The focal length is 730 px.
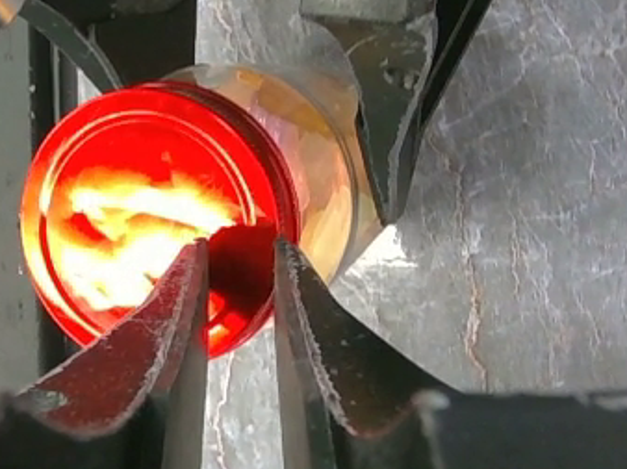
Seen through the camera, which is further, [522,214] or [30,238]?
[522,214]

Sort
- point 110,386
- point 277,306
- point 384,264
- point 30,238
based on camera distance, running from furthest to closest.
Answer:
point 384,264
point 30,238
point 277,306
point 110,386

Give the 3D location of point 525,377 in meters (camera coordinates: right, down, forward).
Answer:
(0.076, 0.051, 0.275)

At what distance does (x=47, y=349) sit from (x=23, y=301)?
0.081 ft

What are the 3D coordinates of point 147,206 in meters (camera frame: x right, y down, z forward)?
(-0.036, -0.006, 0.155)

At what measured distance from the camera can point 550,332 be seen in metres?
0.270

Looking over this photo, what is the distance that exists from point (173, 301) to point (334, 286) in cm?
17.2

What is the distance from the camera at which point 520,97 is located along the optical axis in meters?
0.259

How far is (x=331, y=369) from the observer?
0.092 m

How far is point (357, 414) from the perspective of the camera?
7.6 centimetres

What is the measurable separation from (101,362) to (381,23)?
0.069m

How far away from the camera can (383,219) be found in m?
0.219

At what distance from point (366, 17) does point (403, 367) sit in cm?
5.7

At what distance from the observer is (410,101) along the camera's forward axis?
0.166 meters

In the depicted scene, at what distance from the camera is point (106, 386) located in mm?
84

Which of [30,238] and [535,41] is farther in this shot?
[535,41]

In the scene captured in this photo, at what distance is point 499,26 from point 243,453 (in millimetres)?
197

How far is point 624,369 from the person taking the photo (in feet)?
0.874

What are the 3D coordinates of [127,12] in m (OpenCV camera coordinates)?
(-0.053, -0.063, 0.198)

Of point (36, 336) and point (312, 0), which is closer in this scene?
point (312, 0)

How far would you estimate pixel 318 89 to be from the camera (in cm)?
19.9

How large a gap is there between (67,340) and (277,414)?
105mm

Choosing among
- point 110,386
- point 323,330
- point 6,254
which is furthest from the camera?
point 6,254
